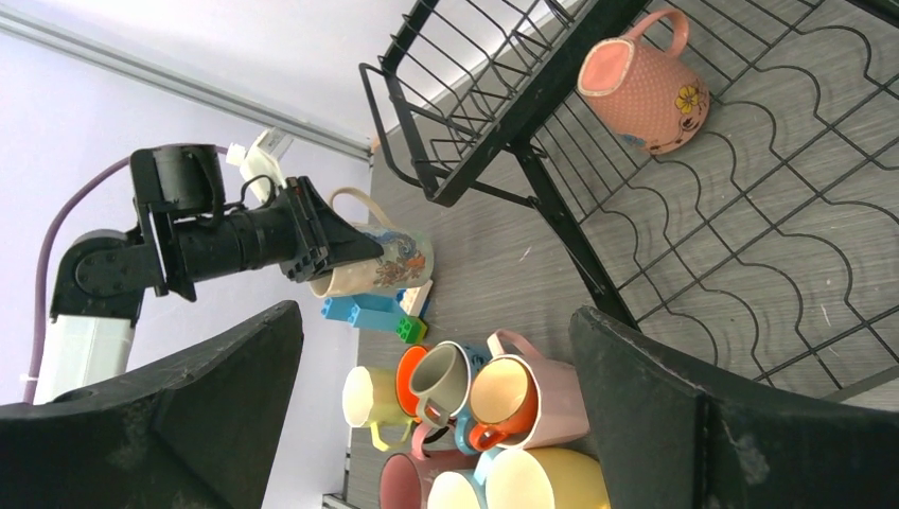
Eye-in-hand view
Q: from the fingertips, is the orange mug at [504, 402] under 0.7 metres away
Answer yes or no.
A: yes
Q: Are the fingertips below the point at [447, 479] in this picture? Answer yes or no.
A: no
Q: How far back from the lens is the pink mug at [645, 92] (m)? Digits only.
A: 0.374
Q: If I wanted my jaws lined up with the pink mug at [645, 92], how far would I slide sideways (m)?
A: right by 0.169
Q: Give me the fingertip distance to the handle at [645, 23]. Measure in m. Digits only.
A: 0.372
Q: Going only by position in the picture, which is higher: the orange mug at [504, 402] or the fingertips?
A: the fingertips
